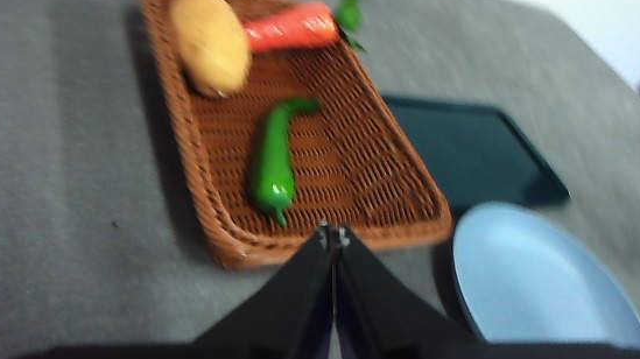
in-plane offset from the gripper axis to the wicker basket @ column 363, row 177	1.0 in right and 4.7 in down.
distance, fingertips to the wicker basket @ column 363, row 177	12.4 in.
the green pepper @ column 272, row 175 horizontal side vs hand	Left.
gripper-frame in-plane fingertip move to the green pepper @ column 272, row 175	1.7 in left and 3.4 in down.
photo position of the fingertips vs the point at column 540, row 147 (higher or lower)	Lower.
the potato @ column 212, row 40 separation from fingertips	12.1 in.
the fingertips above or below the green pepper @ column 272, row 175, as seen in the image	Below.
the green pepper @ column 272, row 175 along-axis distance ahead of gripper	8.8 in.
